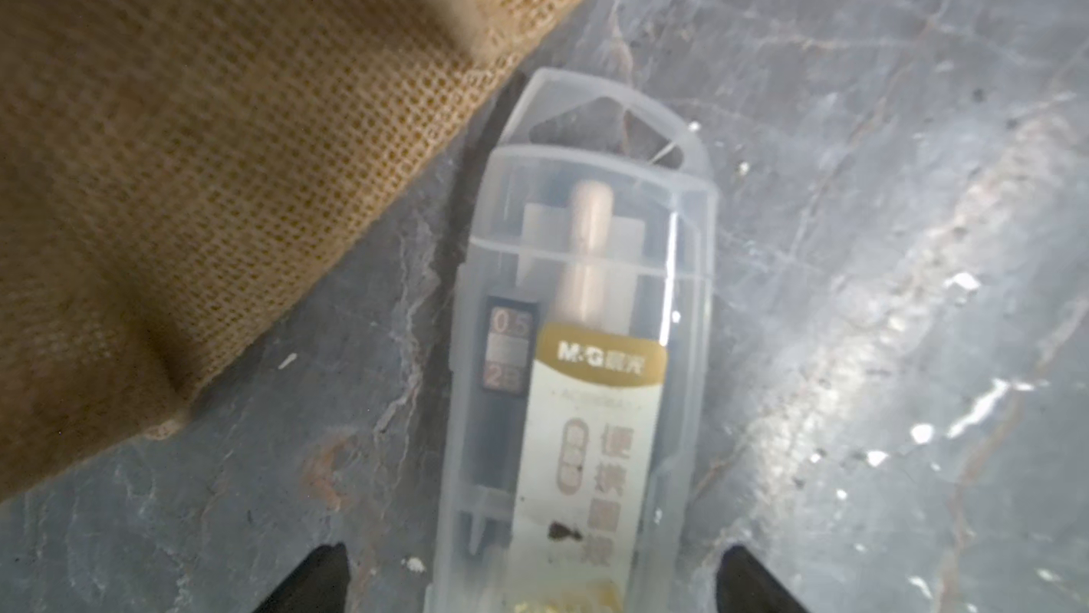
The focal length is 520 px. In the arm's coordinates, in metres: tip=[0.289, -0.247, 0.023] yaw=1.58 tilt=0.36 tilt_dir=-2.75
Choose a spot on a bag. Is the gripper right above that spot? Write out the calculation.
Bag: pixel (119, 125)
Where the gripper would land: (533, 563)
Error right in the picture ≈ -0.056 m
Error up in the picture ≈ 0.073 m
Picture right, in the arm's axes = (cos(yaw), sin(yaw)) = (cos(1.58), sin(1.58)) = (-0.009, 1.000)
Picture up, in the arm's axes = (-sin(yaw), cos(yaw)) = (-1.000, -0.009)
Move = error right × picture right + error up × picture up = -0.056 × (-0.009, 1.000) + 0.073 × (-1.000, -0.009) = (-0.072, -0.057) m
Target = tip + move = (0.289, -0.247) + (-0.072, -0.057) = (0.217, -0.304) m
Distance to move = √((-0.072)² + (-0.057)²) = 0.092 m
Lined up (within 0.02 m)? 0.092 ≥ 0.02, so no
